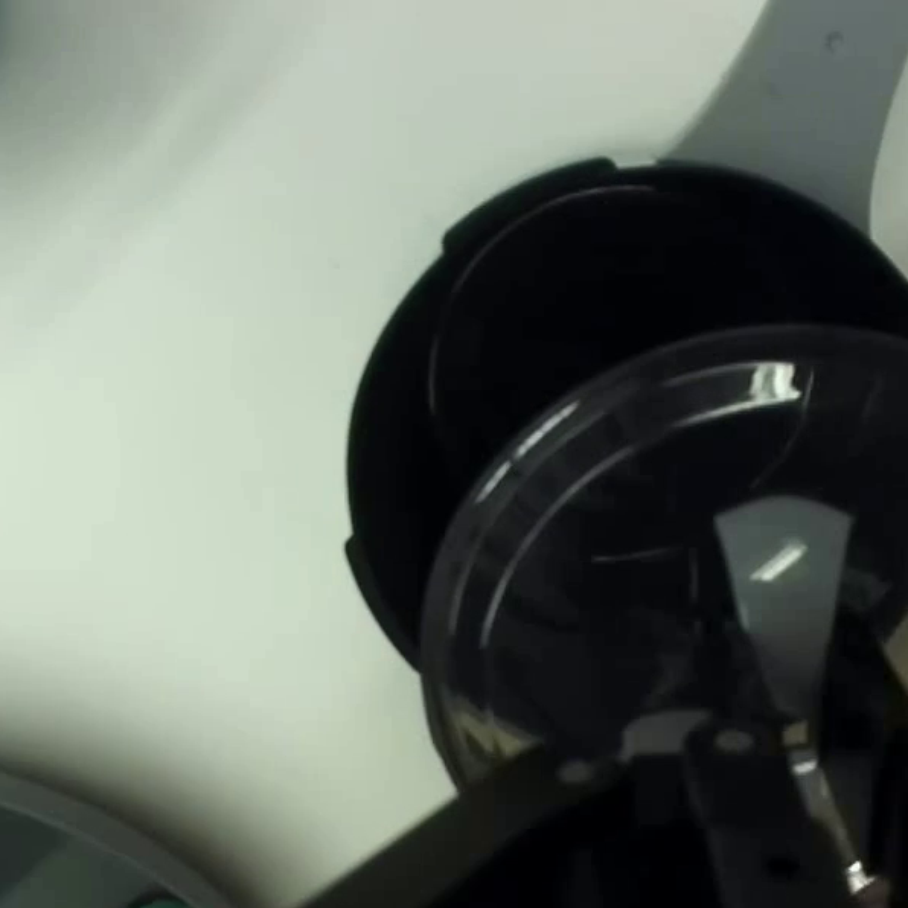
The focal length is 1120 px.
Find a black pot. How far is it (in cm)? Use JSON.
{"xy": [552, 290], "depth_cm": 19.3}
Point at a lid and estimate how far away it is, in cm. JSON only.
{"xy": [567, 596], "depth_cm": 18.0}
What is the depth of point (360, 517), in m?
0.20
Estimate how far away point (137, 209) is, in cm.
26.0
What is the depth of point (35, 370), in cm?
27.4
